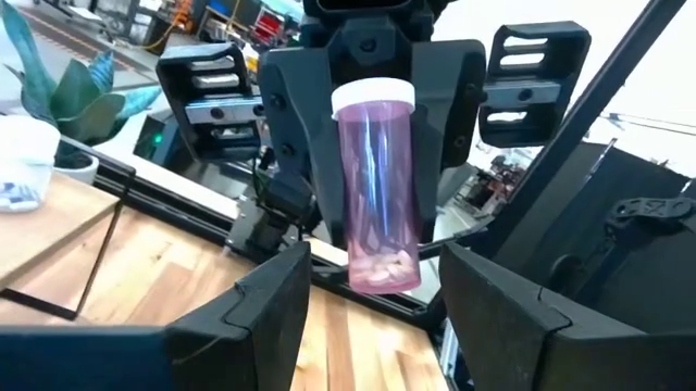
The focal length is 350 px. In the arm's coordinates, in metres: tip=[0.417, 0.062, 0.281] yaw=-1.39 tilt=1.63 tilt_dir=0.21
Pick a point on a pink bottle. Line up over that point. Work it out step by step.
Pink bottle: pixel (373, 102)
Where the gripper would land: (382, 259)
Error right in the picture ≈ -0.024 m
Error up in the picture ≈ 0.011 m
Picture right, in the arm's axes = (cos(yaw), sin(yaw)) = (cos(-1.39), sin(-1.39)) = (0.180, -0.984)
Picture up, in the arm's axes = (-sin(yaw), cos(yaw)) = (0.984, 0.180)
Move = error right × picture right + error up × picture up = -0.024 × (0.180, -0.984) + 0.011 × (0.984, 0.180) = (0.007, 0.026) m
New position = tip + move = (0.417, 0.062) + (0.007, 0.026) = (0.424, 0.088) m
Length of the move = √(0.007² + 0.026²) = 0.027 m
Lined up to begin with (within 0.02 m)? 0.027 ≥ 0.02, so no
